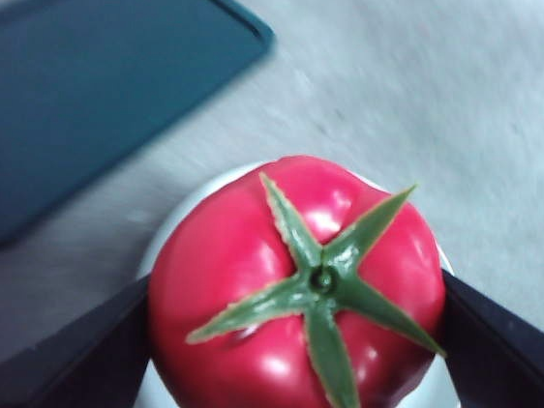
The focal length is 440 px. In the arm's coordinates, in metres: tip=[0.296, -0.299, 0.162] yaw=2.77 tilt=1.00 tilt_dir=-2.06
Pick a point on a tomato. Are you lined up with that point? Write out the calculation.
Tomato: pixel (226, 252)
Going straight down, the gripper lands at: (301, 281)
Offset right in the image ≈ -0.021 m
Offset up in the image ≈ -0.001 m
Image right, in the arm's axes = (cos(yaw), sin(yaw)) = (cos(2.77), sin(2.77)) = (-0.932, 0.363)
Image up, in the arm's axes = (-sin(yaw), cos(yaw)) = (-0.363, -0.932)
Move = offset right * image right + offset up * image up = -0.021 * (-0.932, 0.363) + (-0.001) * (-0.363, -0.932) = (0.020, -0.007) m
New position = tip + move = (0.296, -0.299) + (0.020, -0.007) = (0.316, -0.306) m
Distance to move = sqrt(0.020^2 + (-0.007)^2) = 0.021 m
Lined up (within 0.02 m)? 0.021 >= 0.02, so no
